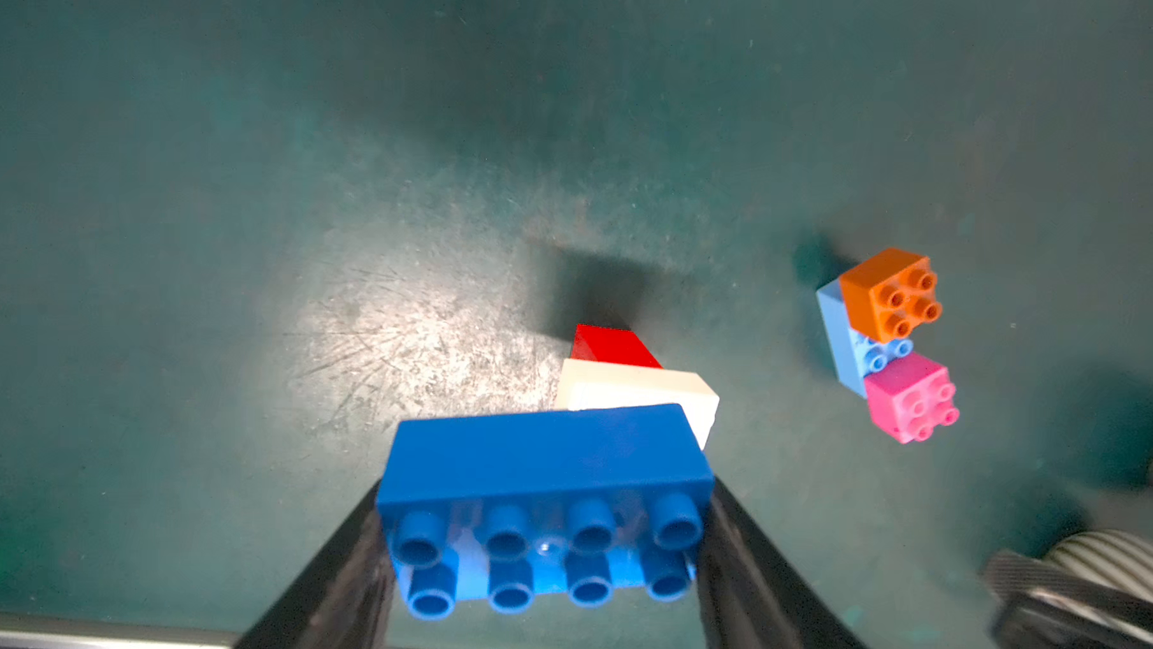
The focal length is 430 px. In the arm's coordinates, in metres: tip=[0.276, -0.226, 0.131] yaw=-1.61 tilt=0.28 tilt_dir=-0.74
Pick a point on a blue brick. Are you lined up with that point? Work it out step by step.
Blue brick: at (523, 506)
Spot straight below the gripper: (543, 513)
Gap right in the image: about -0.006 m
Gap up in the image: about 0.015 m
Image right, in the arm's axes = (cos(yaw), sin(yaw)) = (cos(-1.61), sin(-1.61)) = (-0.039, -0.999)
Image up, in the arm's axes = (-sin(yaw), cos(yaw)) = (0.999, -0.039)
Move = gap right * image right + gap up * image up = -0.006 * (-0.039, -0.999) + 0.015 * (0.999, -0.039) = (0.015, 0.005) m
Target = tip + move = (0.276, -0.226) + (0.015, 0.005) = (0.291, -0.221) m
Length of the move = sqrt(0.015^2 + 0.005^2) = 0.016 m
Lined up (within 0.02 m)? 0.016 < 0.02, so yes
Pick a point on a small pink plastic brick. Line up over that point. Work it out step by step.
Small pink plastic brick: at (910, 392)
Spot straight below the gripper: (543, 513)
Gap right in the image: about 0.198 m
Gap up in the image: about -0.036 m, ignoring height (the point only appears above the landing spot because of the viewpoint)
Image right, in the arm's axes = (cos(yaw), sin(yaw)) = (cos(-1.61), sin(-1.61)) = (-0.039, -0.999)
Image up, in the arm's axes = (-sin(yaw), cos(yaw)) = (0.999, -0.039)
Move = gap right * image right + gap up * image up = 0.198 * (-0.039, -0.999) + (-0.036) * (0.999, -0.039) = (-0.044, -0.196) m
Target = tip + move = (0.276, -0.226) + (-0.044, -0.196) = (0.232, -0.422) m
Length of the move = sqrt((-0.044)^2 + (-0.196)^2) = 0.201 m
Lined up already (within 0.02 m)? 0.201 >= 0.02, so no
